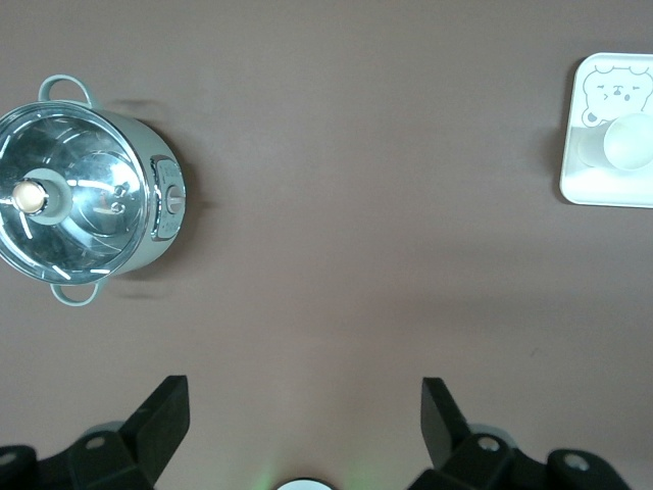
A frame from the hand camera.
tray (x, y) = column 571, row 188
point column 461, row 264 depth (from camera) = 64.1 cm
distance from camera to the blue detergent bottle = not in frame
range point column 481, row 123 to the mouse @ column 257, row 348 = no mouse in this image
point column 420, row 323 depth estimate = 65.9 cm
